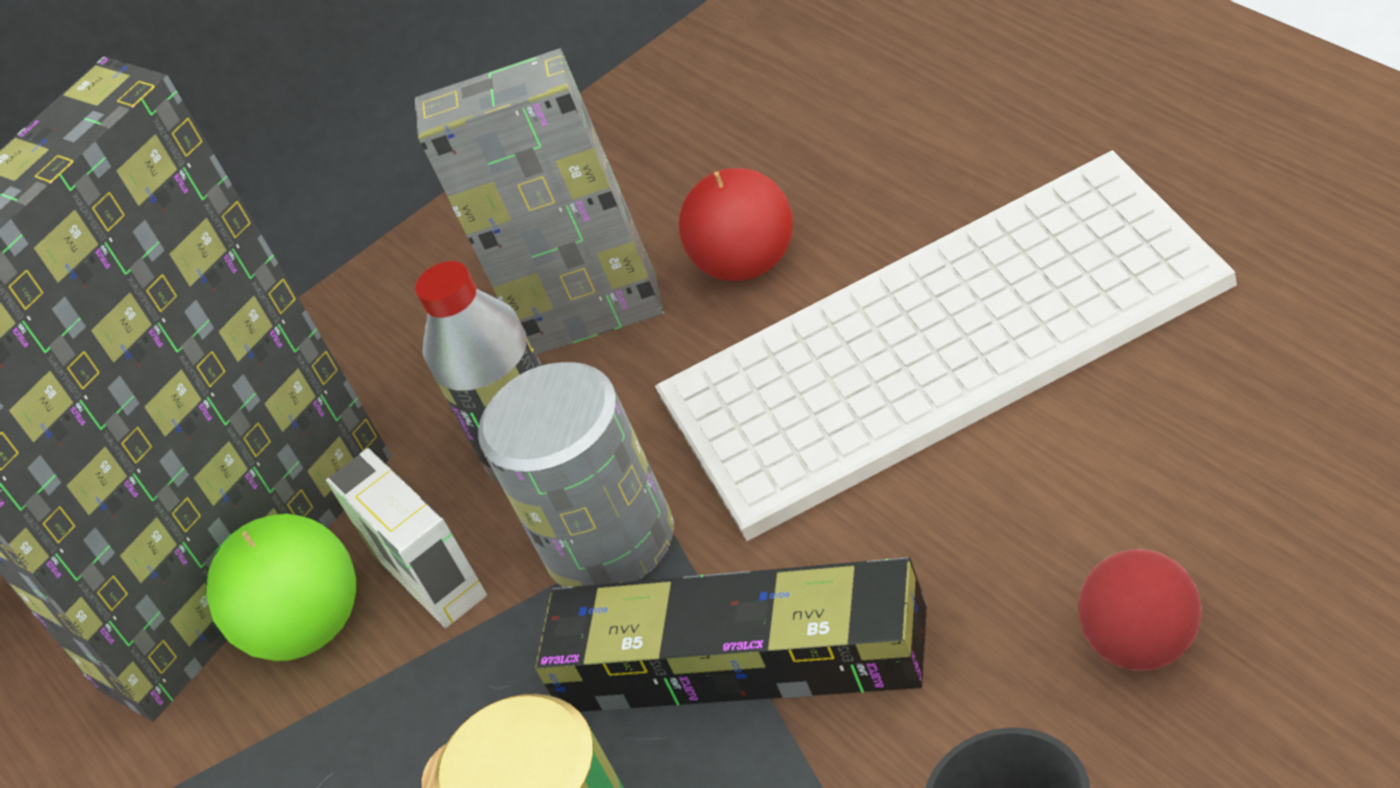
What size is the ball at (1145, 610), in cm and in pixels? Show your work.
Physical size ≈ 5.5 cm
Edge pixels: (1078, 610), (1200, 610)
Apparent size = 1200 − 1078 = 122 px
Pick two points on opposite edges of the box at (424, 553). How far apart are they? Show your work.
Physical size ≈ 10.4 cm
Edge pixels: (340, 469), (475, 604)
Apparent size = √((475 − 340)² + (604 − 469)²) = 191 px
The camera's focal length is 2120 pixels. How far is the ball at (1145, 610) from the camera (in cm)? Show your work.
Depth = focal length × physical size / apparent size = 2120 × 5.5 / 122 = 95.6 cm
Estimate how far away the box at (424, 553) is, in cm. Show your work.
Depth = focal length × physical size / apparent size = 2120 × 10.4 / 191 = 115.4 cm
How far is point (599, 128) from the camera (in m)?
1.420
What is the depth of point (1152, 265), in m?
1.162
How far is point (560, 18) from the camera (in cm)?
155.4
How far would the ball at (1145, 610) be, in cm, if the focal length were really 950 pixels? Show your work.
Depth = focal length × physical size / apparent size = 950 × 5.5 / 122 = 42.8 cm
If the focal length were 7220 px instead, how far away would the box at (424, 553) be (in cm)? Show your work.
Depth = focal length × physical size / apparent size = 7220 × 10.4 / 191 = 393.1 cm
